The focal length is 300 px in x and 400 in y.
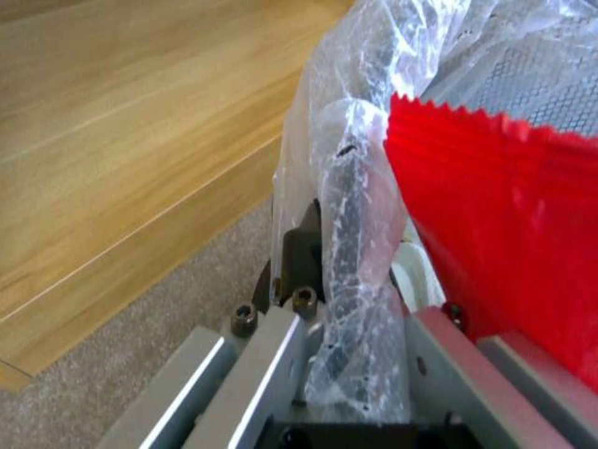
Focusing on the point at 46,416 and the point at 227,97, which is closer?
the point at 46,416

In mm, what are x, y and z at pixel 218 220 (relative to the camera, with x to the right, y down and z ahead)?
(-95, -5, 365)

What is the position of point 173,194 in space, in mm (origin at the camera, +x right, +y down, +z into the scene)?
(-131, -25, 321)

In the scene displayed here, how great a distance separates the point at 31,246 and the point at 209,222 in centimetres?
16.0

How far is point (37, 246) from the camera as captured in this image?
26.6 cm

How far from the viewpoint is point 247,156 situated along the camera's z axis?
35.5 centimetres

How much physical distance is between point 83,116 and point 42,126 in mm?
37

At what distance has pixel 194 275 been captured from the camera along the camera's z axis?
0.363 m

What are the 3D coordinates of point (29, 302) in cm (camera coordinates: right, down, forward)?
(-21.9, 4.7, 24.5)

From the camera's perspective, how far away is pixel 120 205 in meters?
0.304

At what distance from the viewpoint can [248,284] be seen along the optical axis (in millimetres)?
371

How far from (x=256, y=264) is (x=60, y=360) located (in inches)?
8.47

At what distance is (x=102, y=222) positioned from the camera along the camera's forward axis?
0.292 m

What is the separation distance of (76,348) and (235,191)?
0.206 m

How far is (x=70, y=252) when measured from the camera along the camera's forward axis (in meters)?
0.271

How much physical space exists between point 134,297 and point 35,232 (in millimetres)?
102

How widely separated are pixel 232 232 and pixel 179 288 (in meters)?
0.081

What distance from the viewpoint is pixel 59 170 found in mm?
302

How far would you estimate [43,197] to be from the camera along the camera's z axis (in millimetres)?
285
